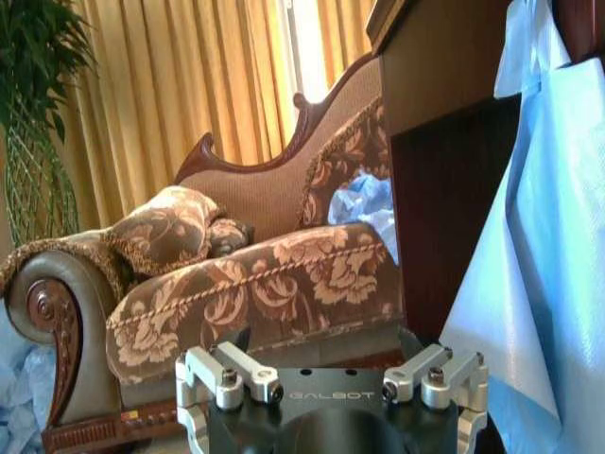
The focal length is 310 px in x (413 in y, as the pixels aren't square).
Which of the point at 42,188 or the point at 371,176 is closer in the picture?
the point at 371,176

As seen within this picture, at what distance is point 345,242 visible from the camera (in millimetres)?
948

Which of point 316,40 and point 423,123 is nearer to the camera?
point 423,123

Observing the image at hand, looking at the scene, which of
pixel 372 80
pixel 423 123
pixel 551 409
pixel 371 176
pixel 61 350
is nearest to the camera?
pixel 551 409

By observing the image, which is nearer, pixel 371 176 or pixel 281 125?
pixel 371 176

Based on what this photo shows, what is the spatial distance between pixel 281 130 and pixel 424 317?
208.5 centimetres

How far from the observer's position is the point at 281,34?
244.3cm

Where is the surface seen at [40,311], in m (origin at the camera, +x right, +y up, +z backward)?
(-0.839, -0.188, -0.968)

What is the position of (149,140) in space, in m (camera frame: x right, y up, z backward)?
(-1.316, 0.584, -2.599)

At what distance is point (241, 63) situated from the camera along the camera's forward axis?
2.482 meters

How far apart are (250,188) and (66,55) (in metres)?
1.334

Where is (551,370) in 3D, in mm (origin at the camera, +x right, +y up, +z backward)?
(146, -61, -180)

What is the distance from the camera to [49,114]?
6.330 feet

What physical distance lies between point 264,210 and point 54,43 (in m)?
1.477

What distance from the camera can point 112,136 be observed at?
8.490ft

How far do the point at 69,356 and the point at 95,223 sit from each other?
1935mm

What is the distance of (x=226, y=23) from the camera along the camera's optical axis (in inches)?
96.77

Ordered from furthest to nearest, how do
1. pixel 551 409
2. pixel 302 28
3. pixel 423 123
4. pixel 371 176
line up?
pixel 302 28 → pixel 371 176 → pixel 423 123 → pixel 551 409

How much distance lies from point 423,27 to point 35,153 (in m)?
2.384

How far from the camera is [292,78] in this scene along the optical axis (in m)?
2.452

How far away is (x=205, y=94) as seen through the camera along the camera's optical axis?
253.4cm

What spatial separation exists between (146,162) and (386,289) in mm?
2412

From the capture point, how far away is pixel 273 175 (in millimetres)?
1843
